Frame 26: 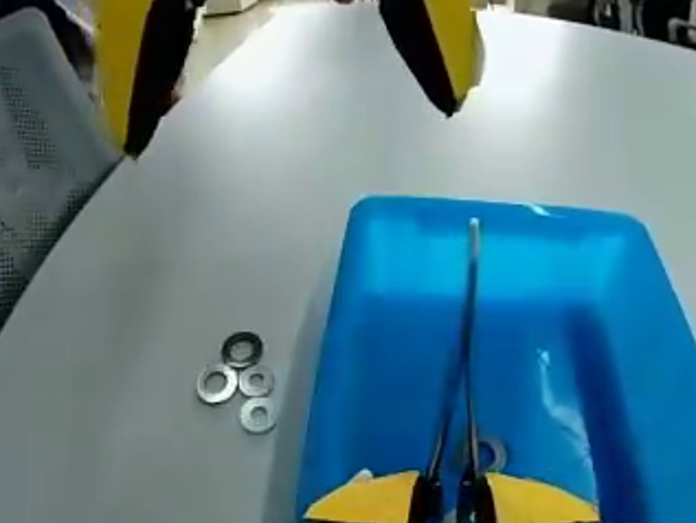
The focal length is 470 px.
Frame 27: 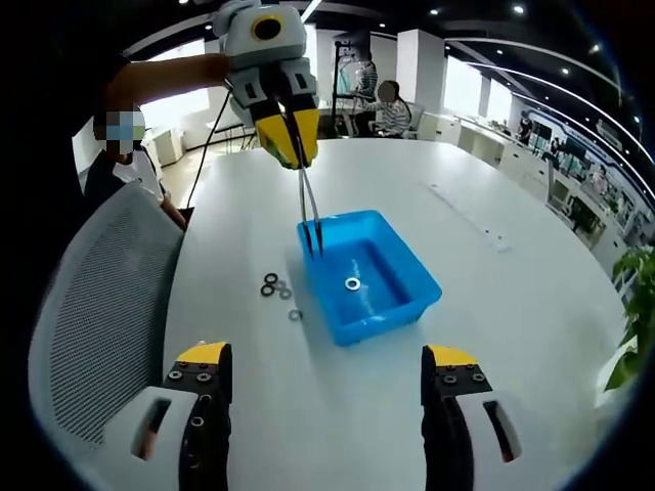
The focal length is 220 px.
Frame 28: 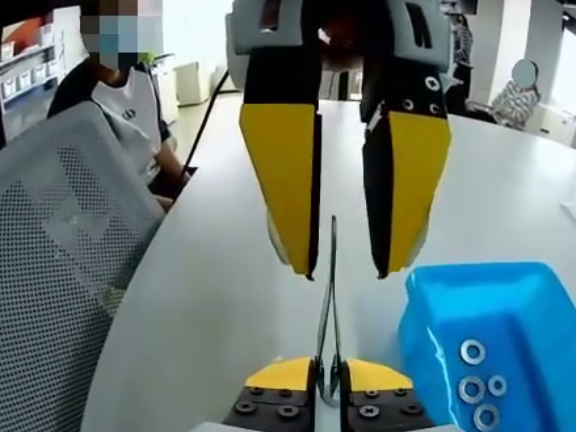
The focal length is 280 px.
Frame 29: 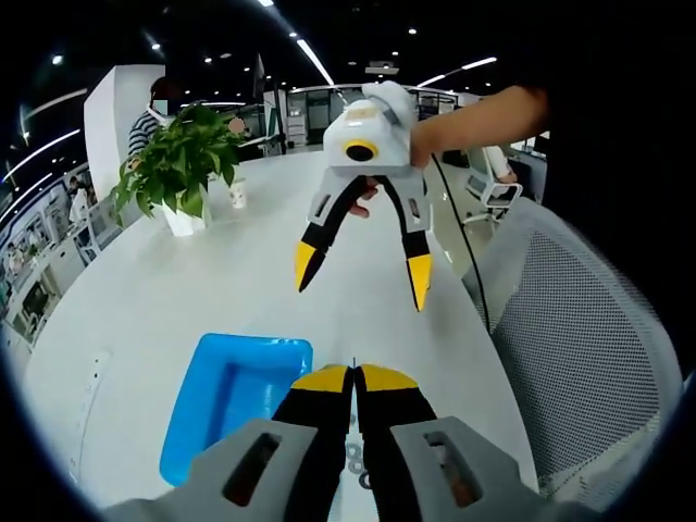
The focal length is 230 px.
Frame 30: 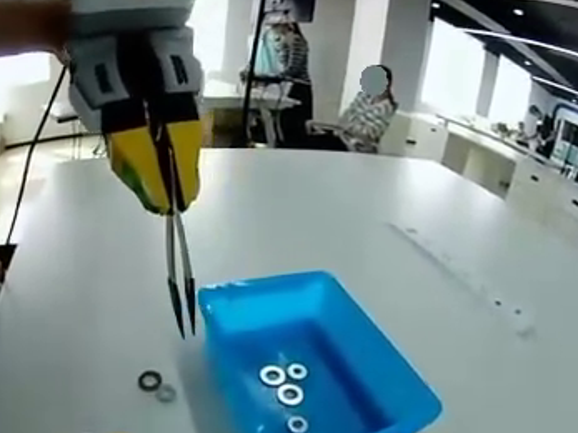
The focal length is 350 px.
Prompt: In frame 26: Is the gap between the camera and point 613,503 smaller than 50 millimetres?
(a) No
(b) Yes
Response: (a)

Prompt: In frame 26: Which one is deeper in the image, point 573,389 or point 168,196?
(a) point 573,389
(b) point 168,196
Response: (b)

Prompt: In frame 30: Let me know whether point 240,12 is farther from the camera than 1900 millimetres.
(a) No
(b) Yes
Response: (b)

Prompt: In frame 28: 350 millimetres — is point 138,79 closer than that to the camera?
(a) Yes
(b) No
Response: (b)

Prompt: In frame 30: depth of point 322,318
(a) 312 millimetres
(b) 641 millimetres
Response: (a)

